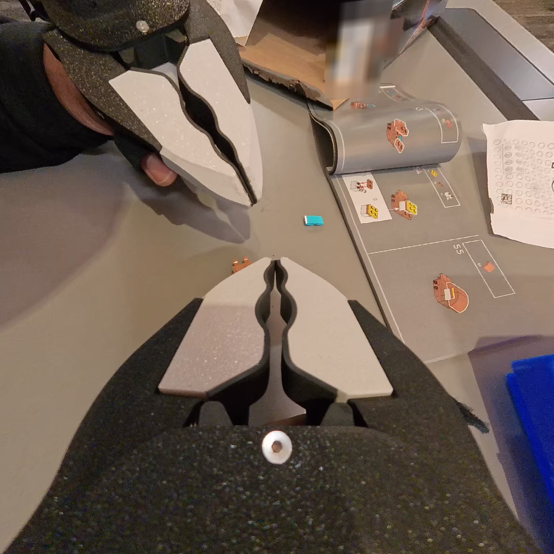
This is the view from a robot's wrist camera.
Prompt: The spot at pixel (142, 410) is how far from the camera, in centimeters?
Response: 5.9 cm.

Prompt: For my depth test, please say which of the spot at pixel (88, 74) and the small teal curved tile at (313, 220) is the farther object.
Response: The small teal curved tile at (313, 220) is further.

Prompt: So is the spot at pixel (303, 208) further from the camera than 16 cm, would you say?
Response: Yes

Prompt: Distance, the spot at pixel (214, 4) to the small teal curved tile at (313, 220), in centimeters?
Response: approx 30.6 cm

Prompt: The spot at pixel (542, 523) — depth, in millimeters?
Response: The depth is 148 mm.

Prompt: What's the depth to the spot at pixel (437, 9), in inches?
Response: Estimated at 14.2 in.

